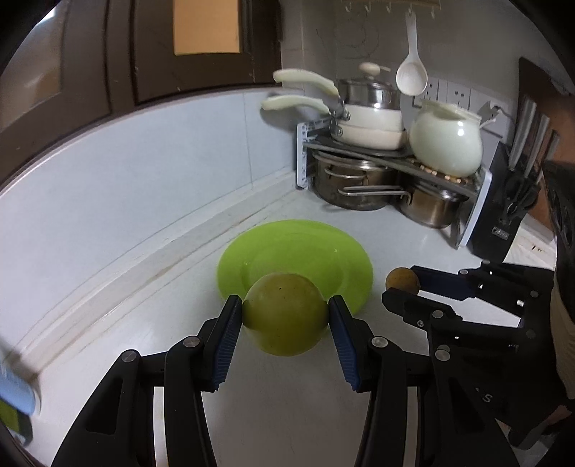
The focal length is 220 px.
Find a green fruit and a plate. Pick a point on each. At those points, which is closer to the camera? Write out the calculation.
Green fruit: at (285, 317), depth ≈ 9.8 cm
Plate: at (295, 251), depth ≈ 35.7 cm
Compare the depths: 9.8 < 35.7
Closer: green fruit
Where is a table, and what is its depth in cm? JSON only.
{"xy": [143, 305], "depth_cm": 27.6}
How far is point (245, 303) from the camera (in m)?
0.111
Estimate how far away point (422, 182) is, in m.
0.369
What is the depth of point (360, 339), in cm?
7.9
